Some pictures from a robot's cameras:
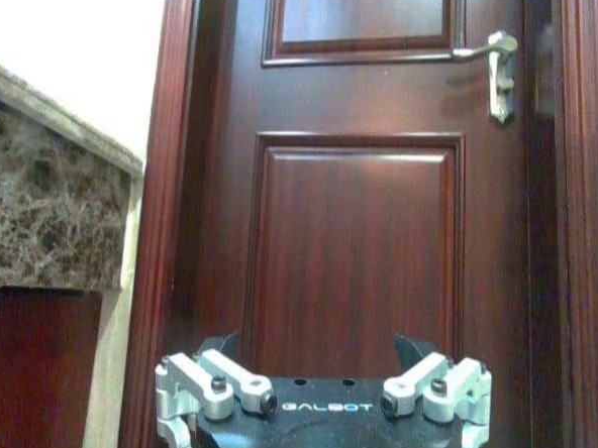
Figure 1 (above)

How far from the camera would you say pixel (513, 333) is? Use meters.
0.597 meters.
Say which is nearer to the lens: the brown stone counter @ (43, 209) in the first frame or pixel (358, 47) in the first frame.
The brown stone counter @ (43, 209) in the first frame.
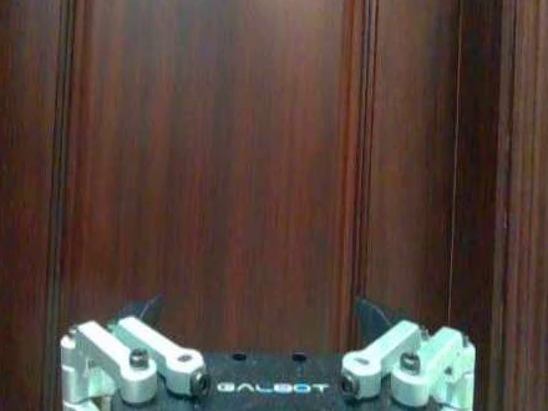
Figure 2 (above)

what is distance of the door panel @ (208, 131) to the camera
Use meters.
0.548 meters.
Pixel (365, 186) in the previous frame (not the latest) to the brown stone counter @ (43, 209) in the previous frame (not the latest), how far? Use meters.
0.557 meters.
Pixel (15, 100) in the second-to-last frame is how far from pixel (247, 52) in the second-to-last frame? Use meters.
0.477 meters.
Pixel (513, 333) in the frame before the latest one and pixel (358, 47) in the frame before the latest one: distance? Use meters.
0.542 meters.
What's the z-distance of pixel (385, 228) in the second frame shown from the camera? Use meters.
0.568 meters.
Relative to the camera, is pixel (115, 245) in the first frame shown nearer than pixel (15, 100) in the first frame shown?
No.
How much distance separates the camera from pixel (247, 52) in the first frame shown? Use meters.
0.778 meters.
